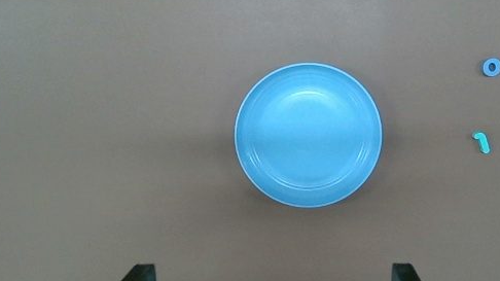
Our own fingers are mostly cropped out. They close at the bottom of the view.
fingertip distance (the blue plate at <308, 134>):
392 mm
